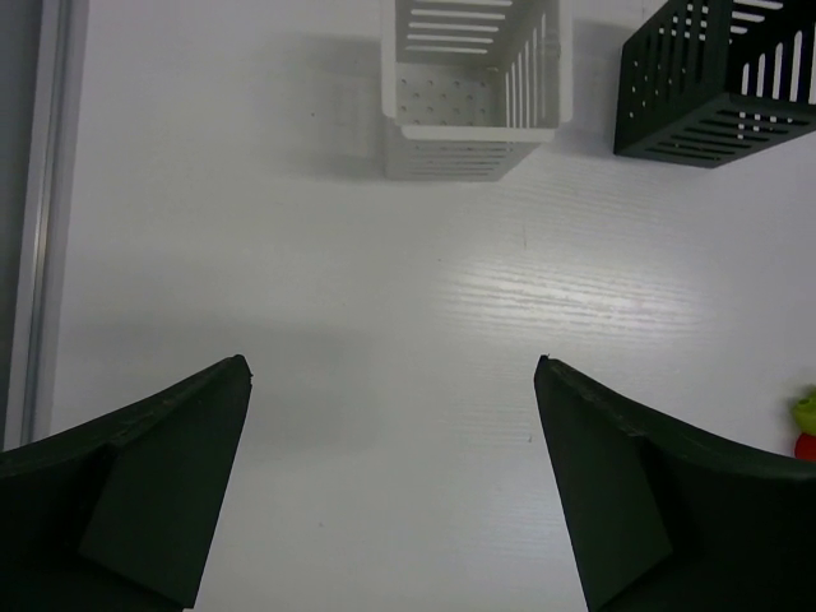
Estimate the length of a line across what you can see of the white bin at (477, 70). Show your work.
Physical span ≈ 8.4 cm
Edges: (383, 90), (571, 90)
Span in pixels = 571 − 383 = 188 px
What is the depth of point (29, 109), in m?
0.305
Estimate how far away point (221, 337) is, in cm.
31.1
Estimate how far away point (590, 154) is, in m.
0.332
